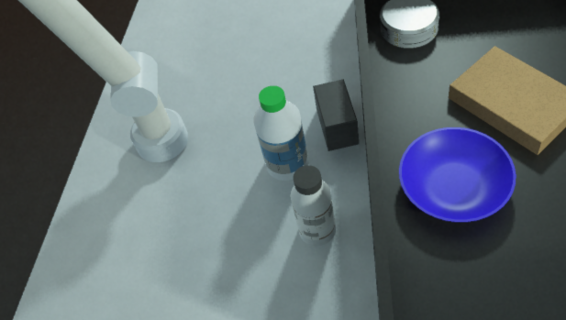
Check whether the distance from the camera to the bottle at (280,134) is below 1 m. Yes.
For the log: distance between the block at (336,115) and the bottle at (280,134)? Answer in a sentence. A straight line from the block at (336,115) to the bottle at (280,134) would be 0.10 m long.
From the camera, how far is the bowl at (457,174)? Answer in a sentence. The camera sees the bowl at (457,174) at a depth of 0.78 m.
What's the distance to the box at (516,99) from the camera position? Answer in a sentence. The box at (516,99) sits 0.80 m from the camera.
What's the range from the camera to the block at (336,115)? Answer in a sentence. From the lens, the block at (336,115) is about 0.80 m away.
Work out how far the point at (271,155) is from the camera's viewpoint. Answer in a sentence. The point at (271,155) has a depth from the camera of 0.78 m.
